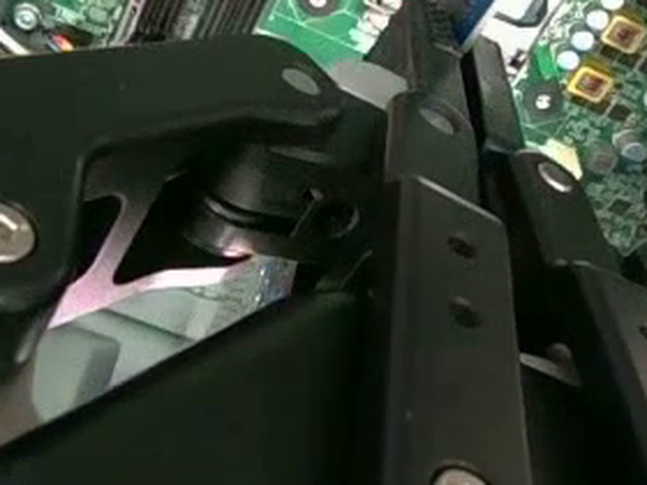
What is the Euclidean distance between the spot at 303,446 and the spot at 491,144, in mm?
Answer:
71 millimetres.
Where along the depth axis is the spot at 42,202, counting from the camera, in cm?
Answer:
8.0 centimetres.
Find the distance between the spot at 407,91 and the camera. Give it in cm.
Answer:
12.8 centimetres.
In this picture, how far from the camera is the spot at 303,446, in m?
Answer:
0.076 metres.
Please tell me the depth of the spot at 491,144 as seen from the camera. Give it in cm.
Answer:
13.4 centimetres.
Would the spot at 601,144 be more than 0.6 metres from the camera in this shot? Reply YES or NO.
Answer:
NO.
